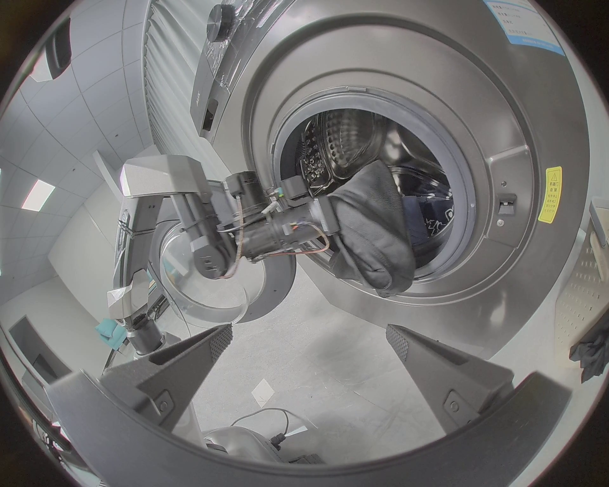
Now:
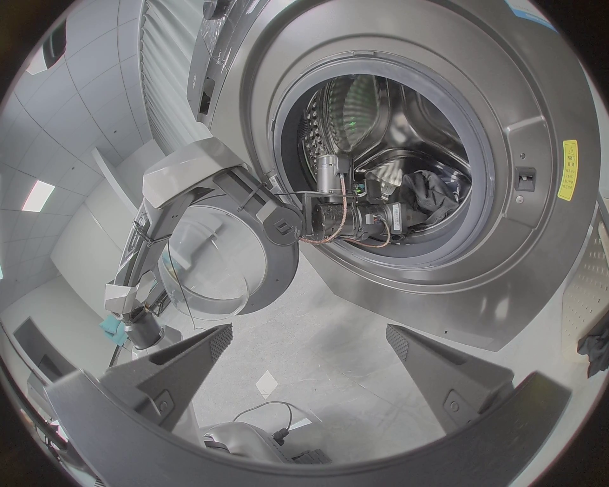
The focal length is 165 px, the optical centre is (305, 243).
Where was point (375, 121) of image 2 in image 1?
[370, 140]
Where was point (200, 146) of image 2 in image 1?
moved
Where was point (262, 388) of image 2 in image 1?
[258, 395]
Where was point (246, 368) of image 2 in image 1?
[243, 375]
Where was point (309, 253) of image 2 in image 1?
[305, 265]
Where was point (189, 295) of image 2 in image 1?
[189, 303]
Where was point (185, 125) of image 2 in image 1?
[187, 134]
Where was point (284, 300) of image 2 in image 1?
[282, 309]
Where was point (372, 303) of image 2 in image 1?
[367, 313]
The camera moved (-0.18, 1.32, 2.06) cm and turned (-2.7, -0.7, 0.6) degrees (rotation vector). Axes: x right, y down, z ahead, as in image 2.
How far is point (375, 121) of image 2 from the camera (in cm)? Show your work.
In image 1: (370, 140)
Lens distortion: too large to triangulate
Depth ~ 34.3 cm
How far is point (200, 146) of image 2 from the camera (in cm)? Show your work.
In image 1: it moved, so can't triangulate
Depth ~ 17.1 cm
